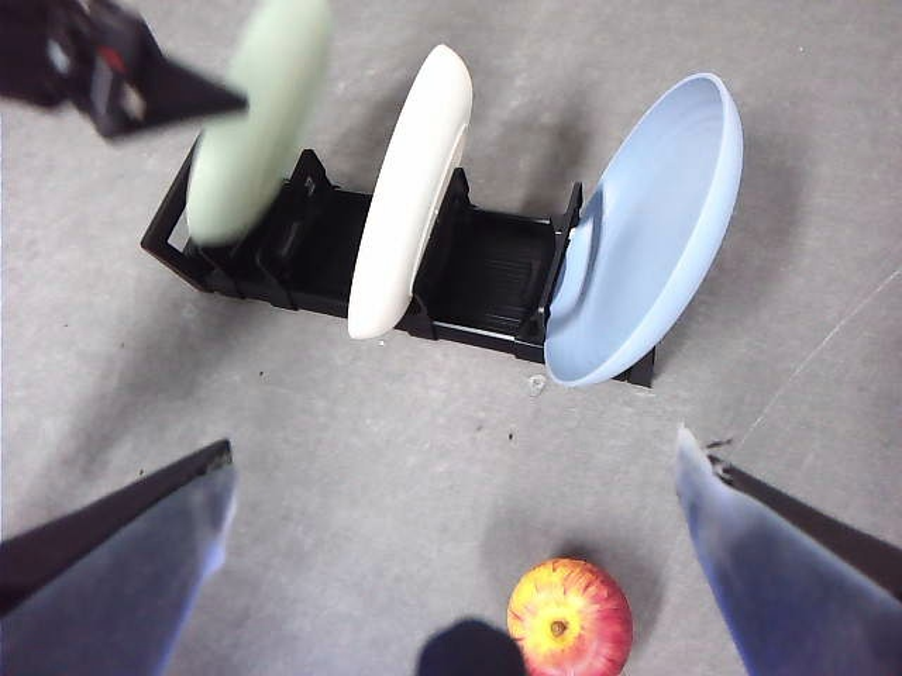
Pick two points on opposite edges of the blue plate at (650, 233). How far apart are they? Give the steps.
Actual size: about 18.0 cm
Opposite edges: (569, 385), (725, 88)
Size in the image = sqrt((725 - 569)^2 + (385 - 88)^2) = 335 px
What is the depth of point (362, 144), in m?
0.61
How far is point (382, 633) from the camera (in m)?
0.43
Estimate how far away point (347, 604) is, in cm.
43.8
